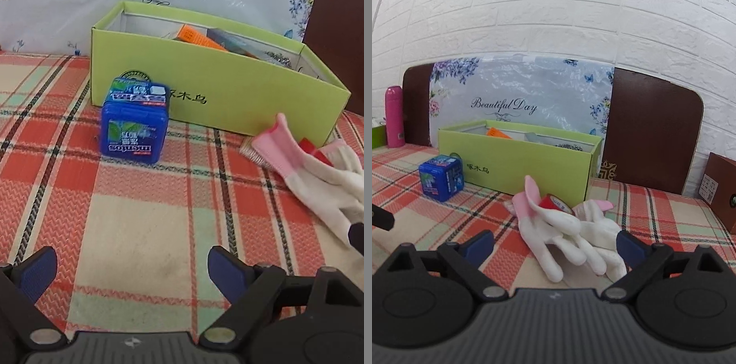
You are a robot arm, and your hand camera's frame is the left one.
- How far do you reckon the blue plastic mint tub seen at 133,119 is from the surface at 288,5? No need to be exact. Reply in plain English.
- The 3D distance between the blue plastic mint tub seen at 133,119 and the surface at 288,5 comes to 33 centimeters.
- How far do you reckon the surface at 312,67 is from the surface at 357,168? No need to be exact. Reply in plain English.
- The 3D distance between the surface at 312,67 and the surface at 357,168 comes to 16 centimeters.
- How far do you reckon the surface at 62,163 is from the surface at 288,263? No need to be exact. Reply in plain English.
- The 3D distance between the surface at 62,163 and the surface at 288,263 comes to 21 centimeters.
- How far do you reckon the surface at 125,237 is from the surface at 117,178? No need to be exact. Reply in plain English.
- The 3D distance between the surface at 125,237 and the surface at 117,178 comes to 6 centimeters.
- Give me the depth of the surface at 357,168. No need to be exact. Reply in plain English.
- The surface at 357,168 has a depth from the camera of 28 centimeters.
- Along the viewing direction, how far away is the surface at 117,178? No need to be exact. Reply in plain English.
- The camera sees the surface at 117,178 at a depth of 24 centimeters.
